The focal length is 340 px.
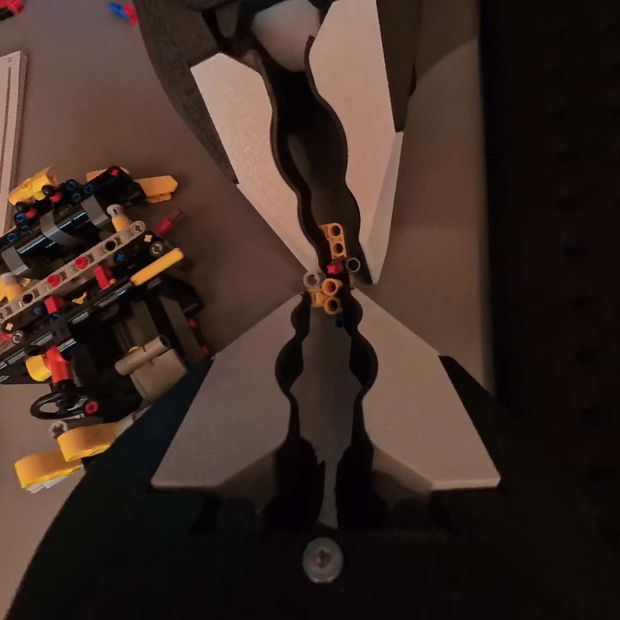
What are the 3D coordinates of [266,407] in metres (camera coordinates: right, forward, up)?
(-0.010, 0.079, -0.023)

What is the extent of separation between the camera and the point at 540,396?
0.12 meters

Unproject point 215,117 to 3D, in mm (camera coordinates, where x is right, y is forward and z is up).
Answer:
(-34, 133, 71)

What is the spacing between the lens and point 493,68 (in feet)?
0.56

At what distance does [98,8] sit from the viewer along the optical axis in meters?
0.26

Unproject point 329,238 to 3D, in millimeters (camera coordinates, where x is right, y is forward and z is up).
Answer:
(10, 159, 33)

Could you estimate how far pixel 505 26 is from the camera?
169mm

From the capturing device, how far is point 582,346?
124 mm

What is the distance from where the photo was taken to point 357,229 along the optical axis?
0.14 metres

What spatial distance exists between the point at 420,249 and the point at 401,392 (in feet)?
0.34

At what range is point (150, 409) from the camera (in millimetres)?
80

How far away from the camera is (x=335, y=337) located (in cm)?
16.5

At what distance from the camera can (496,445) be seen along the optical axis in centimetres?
6.7

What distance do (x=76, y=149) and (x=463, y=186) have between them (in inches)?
9.24
